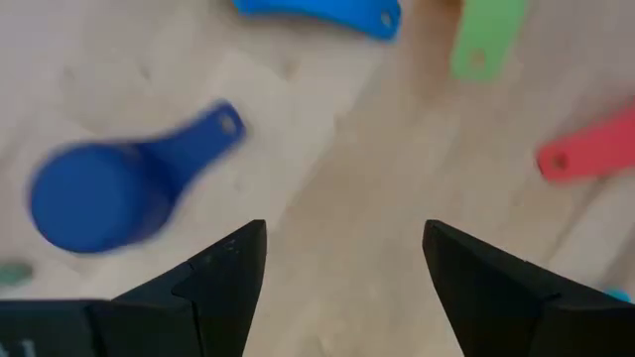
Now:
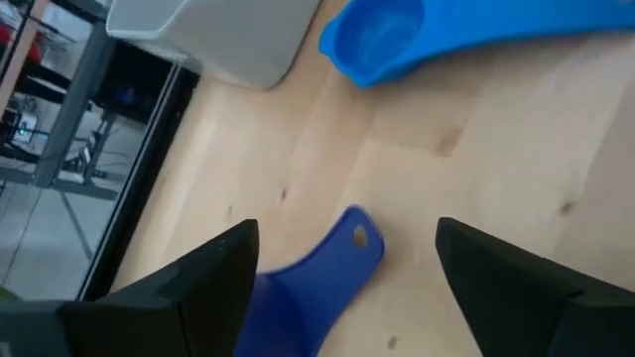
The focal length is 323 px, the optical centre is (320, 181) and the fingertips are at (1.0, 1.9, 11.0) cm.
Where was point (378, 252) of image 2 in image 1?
[238, 135]
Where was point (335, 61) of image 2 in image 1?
out of view
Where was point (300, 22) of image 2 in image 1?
out of view
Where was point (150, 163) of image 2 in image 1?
out of view
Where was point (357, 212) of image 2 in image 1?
[228, 108]
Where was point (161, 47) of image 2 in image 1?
out of view
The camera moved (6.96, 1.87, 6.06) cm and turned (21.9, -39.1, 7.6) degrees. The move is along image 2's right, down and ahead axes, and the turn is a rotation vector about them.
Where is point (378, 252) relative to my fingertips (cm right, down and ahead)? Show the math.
Same point in image 1: (238, 135)
Lens distortion: small
Corrected for the turn = (238, 135) rotated by (-21.9, 39.1, -7.6) degrees = (476, 263)
Parallax in x = 476 - 378 = 98 px
Pixels from centre = 476 - 320 = 156 px
Depth = (focal length * move right - pixels from centre * move ahead) / parallax = (323 * 6.96 - 156 * 6.06) / 98 = (2248.08 - 945.36) / 98 = 1302.72 / 98 = 13.3 cm
Right of the camera = (x - centre x) * depth / focal length = (378 - 320) * 13.3 / 323 = 2.4 cm
Down from the camera = (y - centre y) * depth / focal length = (252 - 181) * 13.3 / 323 = 2.9 cm
From the fingertips = (right, down, depth) - fingertips = (2.4, 2.9, 13.3) - (1.0, 1.9, 11.0) = (1.4, 1.0, 2.3) cm
If I closed now, would that point be between the fingertips? no
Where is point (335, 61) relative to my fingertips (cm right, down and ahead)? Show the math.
Same point in image 1: out of view, so can't triangulate
Depth by eye: about 16.5 cm
Right of the camera = (x - centre x) * depth / focal length = (335 - 320) * 16.5 / 323 = 0.8 cm
Down from the camera = (y - centre y) * depth / focal length = (61 - 181) * 16.5 / 323 = -6.1 cm
From the fingertips = (right, down, depth) - fingertips = (0.8, -6.1, 16.5) - (1.0, 1.9, 11.0) = (-0.2, -8.0, 5.5) cm
If I closed now, would that point be between the fingertips? no
